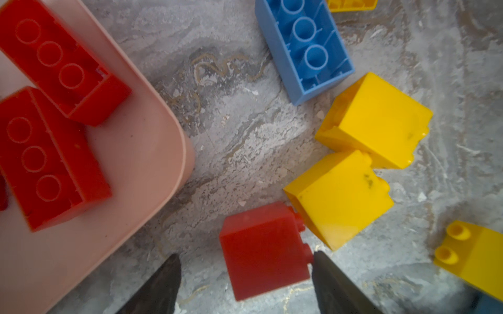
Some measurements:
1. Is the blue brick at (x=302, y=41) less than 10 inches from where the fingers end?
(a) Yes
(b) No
(a)
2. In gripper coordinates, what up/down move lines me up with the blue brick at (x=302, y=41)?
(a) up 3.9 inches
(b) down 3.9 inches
(a)
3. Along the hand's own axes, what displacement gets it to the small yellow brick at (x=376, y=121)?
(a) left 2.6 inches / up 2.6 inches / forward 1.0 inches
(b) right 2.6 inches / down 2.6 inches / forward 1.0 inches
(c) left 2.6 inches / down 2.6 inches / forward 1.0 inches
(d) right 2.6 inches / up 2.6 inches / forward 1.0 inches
(d)
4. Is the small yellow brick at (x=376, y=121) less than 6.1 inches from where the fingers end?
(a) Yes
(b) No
(a)
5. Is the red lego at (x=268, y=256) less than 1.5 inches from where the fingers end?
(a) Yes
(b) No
(a)
